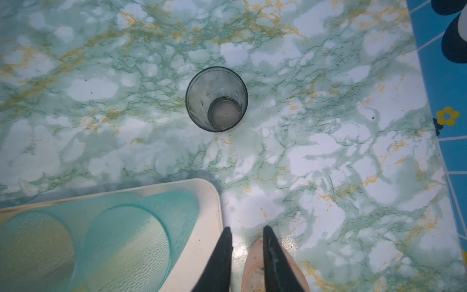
Input: How far is the short faceted grey tumbler seen at (216,99) from the tool's pointing line, up or down, in the wrist camera image (centimetres)?
Output: 2.7 centimetres up
Input: Estimate how much forward motion is left before the fingertips draw level with the short faceted grey tumbler seen at (216,99). Measure in centimetres.
Output: 20.5 centimetres
Input: What's the left-right separation from the fingertips to the short faceted grey tumbler seen at (216,99) (centimetres)?
Output: 4.4 centimetres to the left
